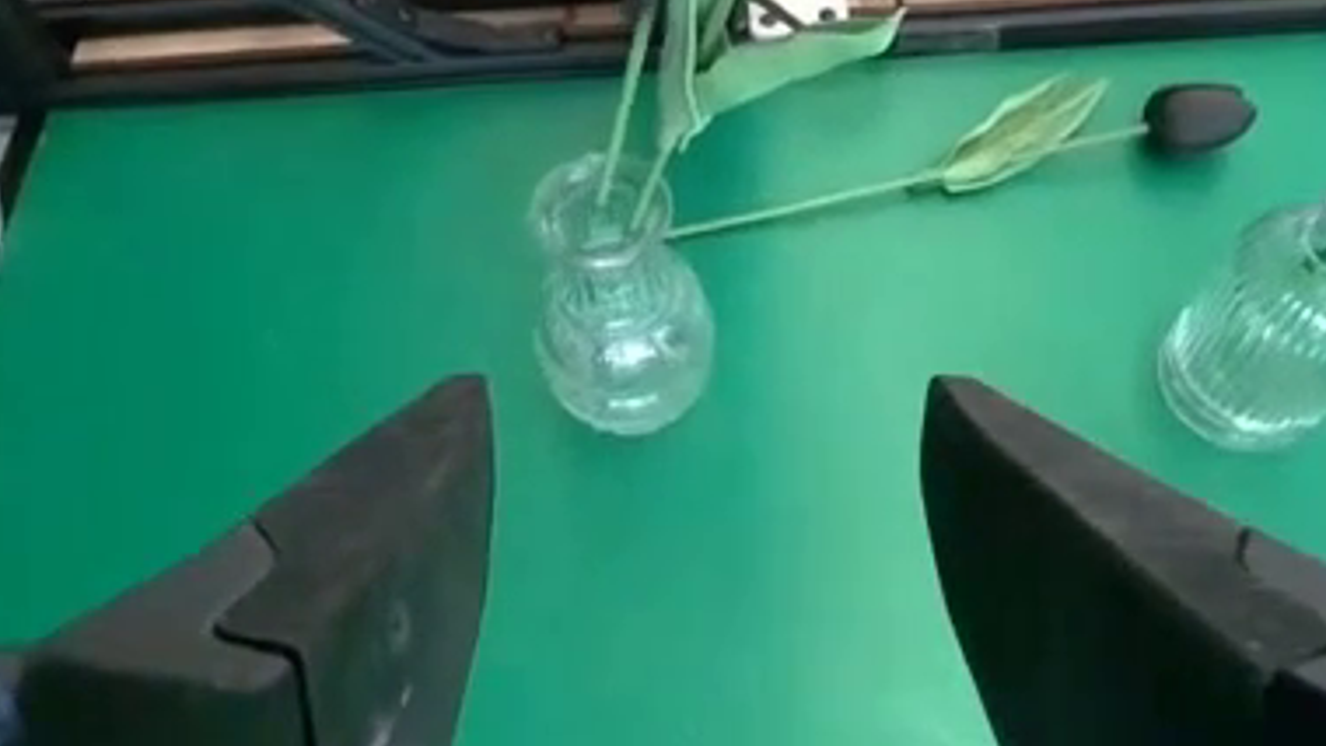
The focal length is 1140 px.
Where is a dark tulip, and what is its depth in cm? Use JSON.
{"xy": [1201, 113], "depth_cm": 51.6}
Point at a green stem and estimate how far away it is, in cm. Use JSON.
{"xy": [928, 176], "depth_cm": 53.9}
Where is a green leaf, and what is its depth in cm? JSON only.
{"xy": [1037, 120], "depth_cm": 54.9}
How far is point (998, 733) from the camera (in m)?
0.090
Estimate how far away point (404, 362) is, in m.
0.521
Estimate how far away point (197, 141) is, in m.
0.609
